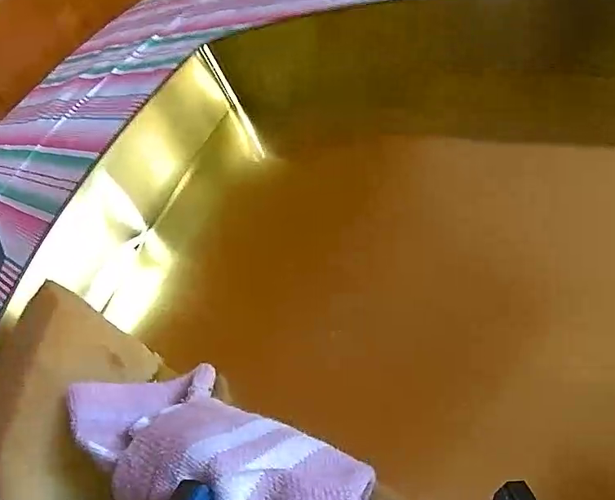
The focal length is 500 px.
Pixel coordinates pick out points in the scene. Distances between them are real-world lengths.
As the crow flies, the spot at [6, 258] to the spot at [394, 52] is 0.306 m.
The spot at [494, 260] sits 0.178 m from the camera.
Measured from the camera, the spot at [74, 207] is 0.229 m away.
Comparing the spot at [394, 52] with the spot at [431, 218], the nearer to the camera is the spot at [431, 218].
